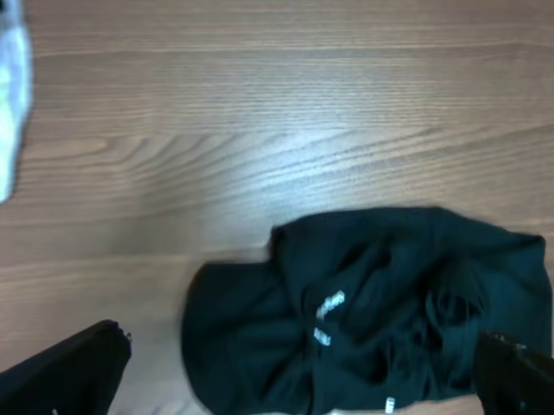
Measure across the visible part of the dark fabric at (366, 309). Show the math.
True size ≈ 41.5 cm
Opposite edges: (184, 321), (551, 298)
Apparent size = √((551 − 184)² + (321 − 298)²) = 368 px
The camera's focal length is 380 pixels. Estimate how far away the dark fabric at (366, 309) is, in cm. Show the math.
Depth = focal length × true size / apparent size = 380 × 41.5 / 368 = 42.9 cm
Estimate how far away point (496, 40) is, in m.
0.459
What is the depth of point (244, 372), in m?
0.375
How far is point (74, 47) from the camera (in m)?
0.378
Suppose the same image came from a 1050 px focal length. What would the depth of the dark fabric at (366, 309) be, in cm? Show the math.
Depth = focal length × true size / apparent size = 1050 × 41.5 / 368 = 118.4 cm
